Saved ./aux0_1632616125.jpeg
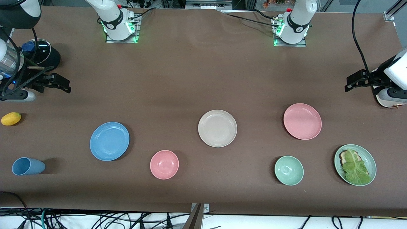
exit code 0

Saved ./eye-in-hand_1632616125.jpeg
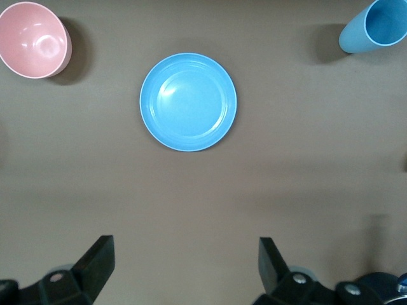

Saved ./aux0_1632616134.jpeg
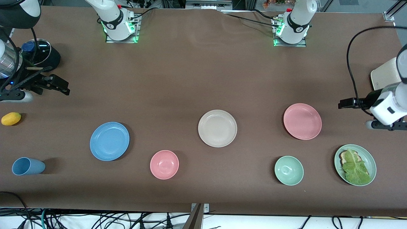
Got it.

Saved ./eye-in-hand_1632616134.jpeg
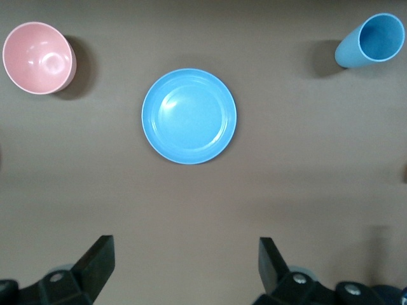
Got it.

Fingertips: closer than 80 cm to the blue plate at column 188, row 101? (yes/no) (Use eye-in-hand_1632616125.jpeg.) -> yes
